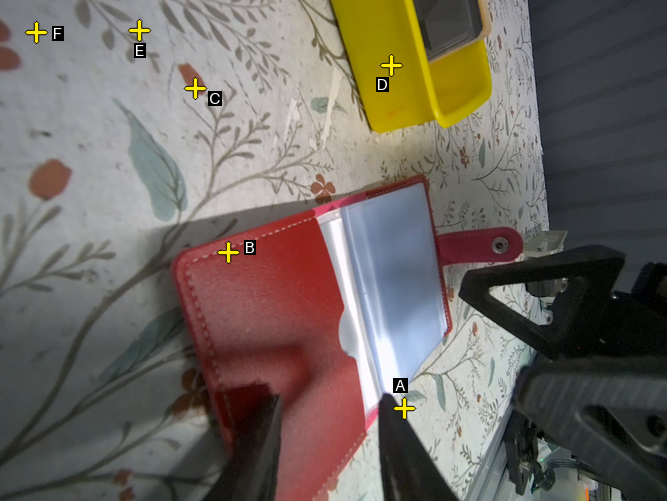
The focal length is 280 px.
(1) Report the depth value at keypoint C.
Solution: Its depth is about 0.091 m.
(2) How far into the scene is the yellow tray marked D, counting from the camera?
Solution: Looks like 0.129 m.
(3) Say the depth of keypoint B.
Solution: Roughly 0.088 m.
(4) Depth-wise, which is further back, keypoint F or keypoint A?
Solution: Keypoint A, I'd say.
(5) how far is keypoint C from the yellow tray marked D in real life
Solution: About 0.086 m apart.
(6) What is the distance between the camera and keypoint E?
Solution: Keypoint E sits about 0.081 m away.
